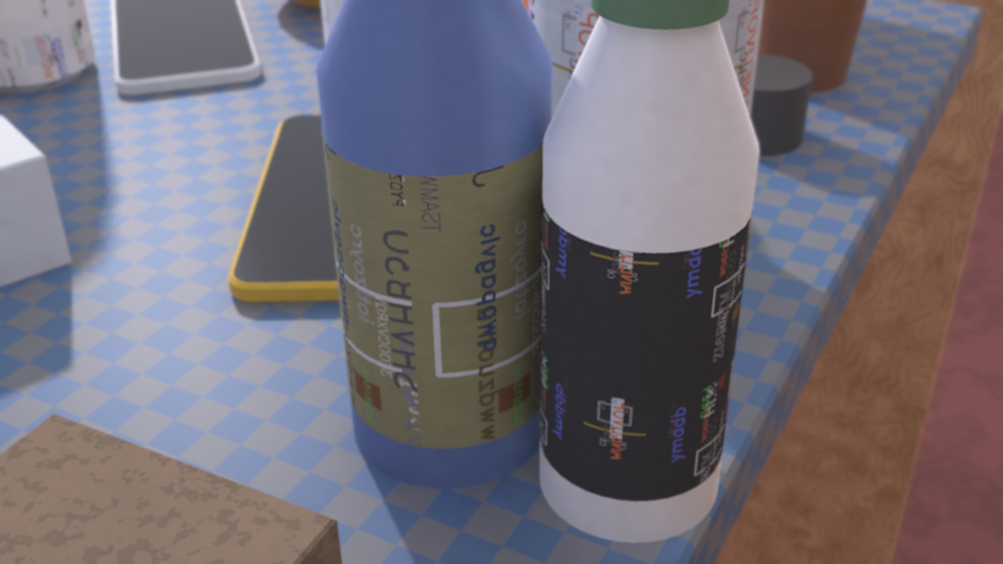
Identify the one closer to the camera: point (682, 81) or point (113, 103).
point (682, 81)
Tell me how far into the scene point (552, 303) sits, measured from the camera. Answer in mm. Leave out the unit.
283
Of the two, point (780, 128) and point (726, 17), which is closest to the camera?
point (726, 17)
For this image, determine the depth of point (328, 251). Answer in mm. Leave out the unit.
419
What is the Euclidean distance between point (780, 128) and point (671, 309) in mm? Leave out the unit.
249
